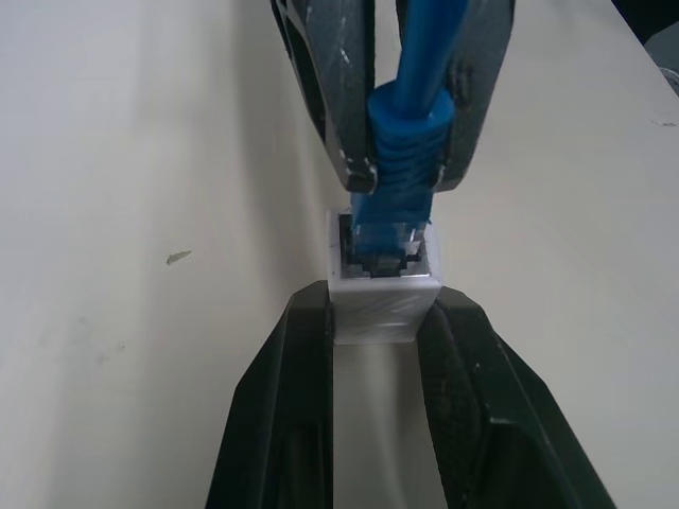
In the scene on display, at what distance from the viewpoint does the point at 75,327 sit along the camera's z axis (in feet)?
0.346

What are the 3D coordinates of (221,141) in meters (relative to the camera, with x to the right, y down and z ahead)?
(-0.040, -0.038, 0.139)

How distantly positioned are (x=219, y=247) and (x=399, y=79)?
81 mm

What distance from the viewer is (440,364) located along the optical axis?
0.245ft

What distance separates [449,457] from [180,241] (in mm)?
89

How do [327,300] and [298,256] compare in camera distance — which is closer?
[327,300]

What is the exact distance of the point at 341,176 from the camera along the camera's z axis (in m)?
0.060

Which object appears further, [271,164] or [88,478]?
[271,164]

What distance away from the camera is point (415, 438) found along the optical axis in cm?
9.0

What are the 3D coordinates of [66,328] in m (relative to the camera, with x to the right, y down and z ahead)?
(-0.070, 0.018, 0.105)

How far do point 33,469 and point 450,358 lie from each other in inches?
3.67

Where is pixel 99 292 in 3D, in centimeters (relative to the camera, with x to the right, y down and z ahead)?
(-6.4, 1.0, 11.0)

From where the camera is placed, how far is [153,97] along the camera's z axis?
0.493 feet

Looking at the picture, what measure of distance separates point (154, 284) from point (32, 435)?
4.3 centimetres

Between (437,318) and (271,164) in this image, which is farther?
(271,164)

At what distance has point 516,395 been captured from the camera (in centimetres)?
6.1

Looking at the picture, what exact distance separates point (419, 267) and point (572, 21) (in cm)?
15.7

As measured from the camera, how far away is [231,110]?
0.146 m

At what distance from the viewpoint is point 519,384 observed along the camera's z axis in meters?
0.062

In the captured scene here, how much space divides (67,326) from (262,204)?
61 mm

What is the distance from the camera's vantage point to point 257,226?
121 millimetres
